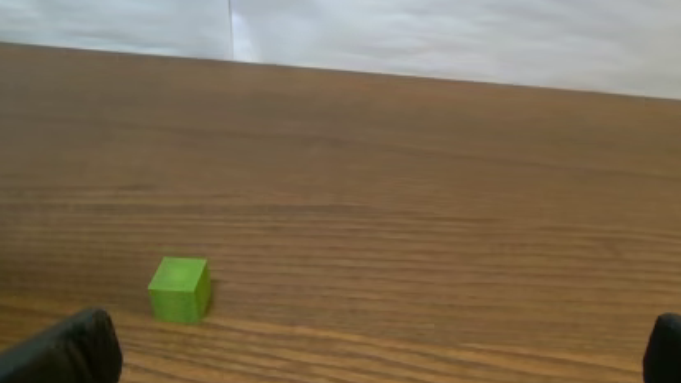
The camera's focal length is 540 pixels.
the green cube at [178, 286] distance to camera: 30.6 cm
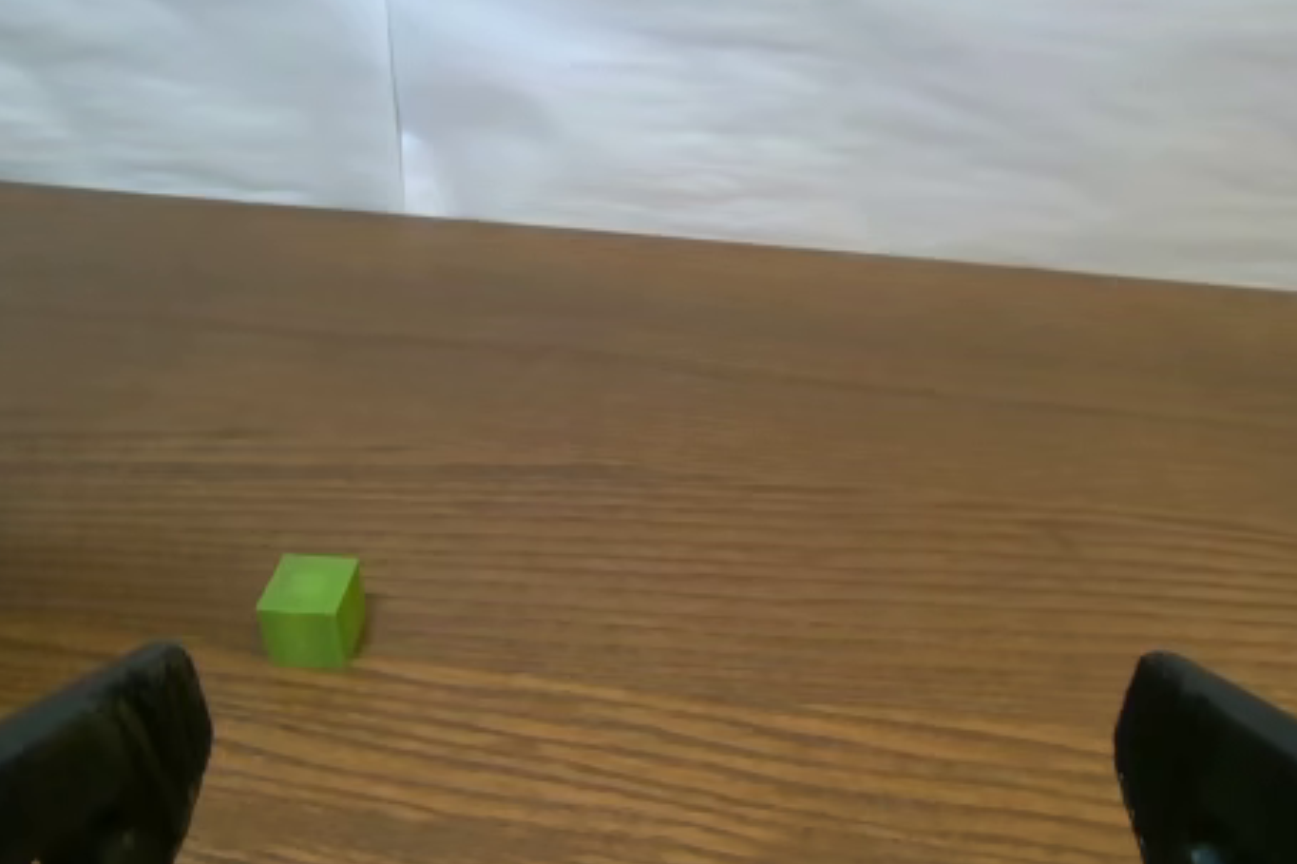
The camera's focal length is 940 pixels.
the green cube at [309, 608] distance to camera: 30.4 cm
